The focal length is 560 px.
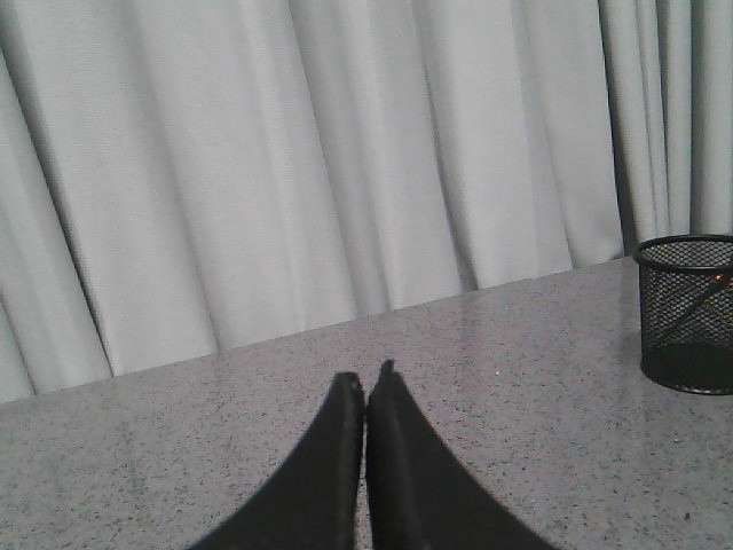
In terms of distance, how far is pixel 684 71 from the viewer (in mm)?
730

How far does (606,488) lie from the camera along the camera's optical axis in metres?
0.33

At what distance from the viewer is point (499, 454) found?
0.37m

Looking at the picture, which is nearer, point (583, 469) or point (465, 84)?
point (583, 469)

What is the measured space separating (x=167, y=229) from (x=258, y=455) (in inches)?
9.90

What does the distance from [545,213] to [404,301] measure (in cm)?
20.3

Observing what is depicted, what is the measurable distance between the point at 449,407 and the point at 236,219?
0.993 feet

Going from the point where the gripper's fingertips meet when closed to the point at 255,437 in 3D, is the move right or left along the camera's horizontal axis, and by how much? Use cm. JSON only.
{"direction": "left", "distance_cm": 8.4}

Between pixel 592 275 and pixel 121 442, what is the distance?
530 mm

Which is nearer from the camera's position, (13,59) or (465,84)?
(13,59)

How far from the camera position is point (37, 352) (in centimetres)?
54.5

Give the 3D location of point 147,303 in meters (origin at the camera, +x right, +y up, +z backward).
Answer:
(-0.217, -0.050, -0.559)

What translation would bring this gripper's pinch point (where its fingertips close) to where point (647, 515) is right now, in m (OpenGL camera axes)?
(0.152, -0.109, -0.192)

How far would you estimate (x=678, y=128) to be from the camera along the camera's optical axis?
74.9 centimetres

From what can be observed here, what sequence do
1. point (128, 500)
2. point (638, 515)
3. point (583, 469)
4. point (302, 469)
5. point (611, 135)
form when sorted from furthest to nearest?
1. point (611, 135)
2. point (128, 500)
3. point (583, 469)
4. point (638, 515)
5. point (302, 469)

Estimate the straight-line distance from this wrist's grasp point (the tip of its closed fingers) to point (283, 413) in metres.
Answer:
0.36

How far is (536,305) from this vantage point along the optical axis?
2.003 ft

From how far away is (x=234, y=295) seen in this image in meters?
0.62

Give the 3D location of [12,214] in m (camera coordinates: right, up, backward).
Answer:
(-0.316, 0.033, -0.507)

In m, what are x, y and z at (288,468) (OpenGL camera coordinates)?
(-0.011, -0.029, -0.077)

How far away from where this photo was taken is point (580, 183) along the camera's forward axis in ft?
2.40

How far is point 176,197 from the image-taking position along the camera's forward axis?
0.57m

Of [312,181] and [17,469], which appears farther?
[312,181]

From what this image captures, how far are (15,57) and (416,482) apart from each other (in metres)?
0.56

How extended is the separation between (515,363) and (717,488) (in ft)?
0.61

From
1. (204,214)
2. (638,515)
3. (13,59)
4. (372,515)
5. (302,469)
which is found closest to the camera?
(302,469)

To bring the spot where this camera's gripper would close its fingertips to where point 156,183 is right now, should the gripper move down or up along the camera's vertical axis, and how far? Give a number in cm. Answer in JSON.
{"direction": "up", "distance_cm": 9.9}
